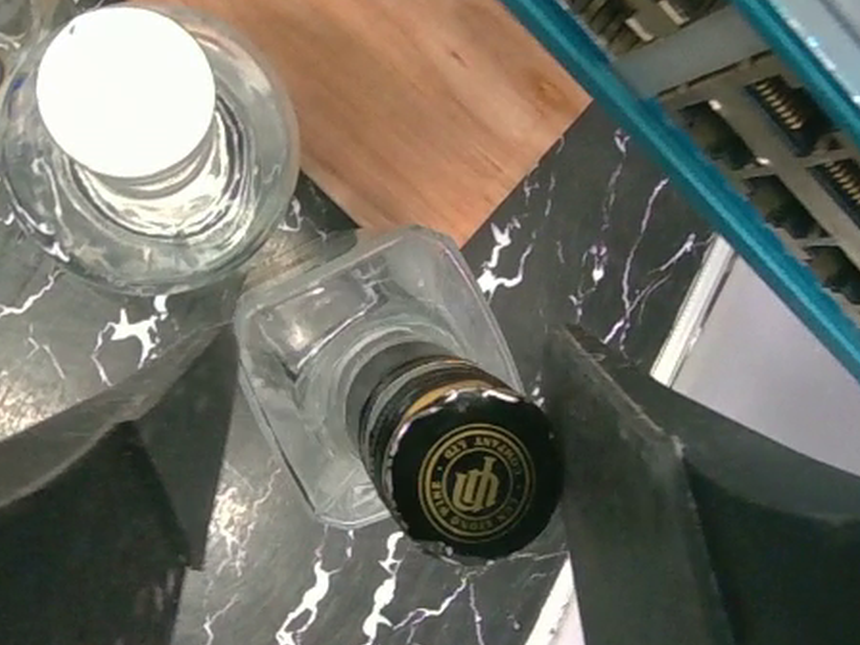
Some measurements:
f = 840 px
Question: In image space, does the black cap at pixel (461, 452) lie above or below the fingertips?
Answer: below

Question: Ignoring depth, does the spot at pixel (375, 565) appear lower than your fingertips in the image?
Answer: yes

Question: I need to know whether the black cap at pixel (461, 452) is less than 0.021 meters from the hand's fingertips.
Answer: no

